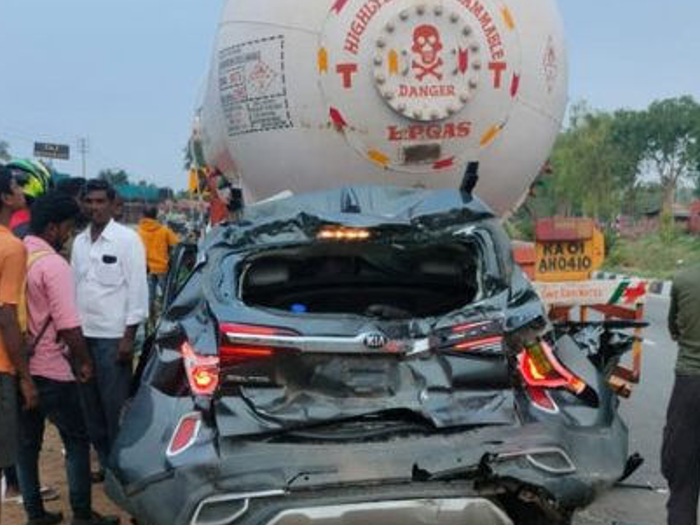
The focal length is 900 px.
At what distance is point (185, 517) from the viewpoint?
3.13 meters

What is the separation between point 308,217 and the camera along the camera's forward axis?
3952 millimetres

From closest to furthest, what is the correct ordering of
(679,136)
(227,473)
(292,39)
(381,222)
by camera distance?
(227,473), (381,222), (292,39), (679,136)

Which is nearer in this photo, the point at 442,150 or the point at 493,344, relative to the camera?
the point at 493,344

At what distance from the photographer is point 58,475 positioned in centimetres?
596

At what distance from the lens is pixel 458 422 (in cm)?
341

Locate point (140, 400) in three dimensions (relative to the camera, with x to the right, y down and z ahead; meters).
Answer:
(-0.84, 0.56, 3.61)

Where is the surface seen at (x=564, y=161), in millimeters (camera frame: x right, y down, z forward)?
(10525, -4963, 43869)

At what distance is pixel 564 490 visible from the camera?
330 centimetres

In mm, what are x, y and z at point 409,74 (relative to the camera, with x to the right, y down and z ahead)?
(297, -945, 4485)

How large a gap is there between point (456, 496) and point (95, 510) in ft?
8.89

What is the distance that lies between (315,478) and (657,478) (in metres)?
3.49

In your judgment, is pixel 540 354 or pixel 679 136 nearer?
pixel 540 354

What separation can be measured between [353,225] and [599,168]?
140 ft

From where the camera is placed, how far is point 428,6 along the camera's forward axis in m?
4.44

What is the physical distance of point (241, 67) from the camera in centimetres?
488

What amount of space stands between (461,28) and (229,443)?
2.43 m

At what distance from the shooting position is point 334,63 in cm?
452

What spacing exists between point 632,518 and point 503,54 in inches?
107

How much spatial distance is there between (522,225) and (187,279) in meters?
4.15

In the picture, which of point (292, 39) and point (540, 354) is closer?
point (540, 354)

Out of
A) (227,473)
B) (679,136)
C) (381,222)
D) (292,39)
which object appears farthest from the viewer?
(679,136)

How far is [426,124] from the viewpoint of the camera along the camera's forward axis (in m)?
4.62
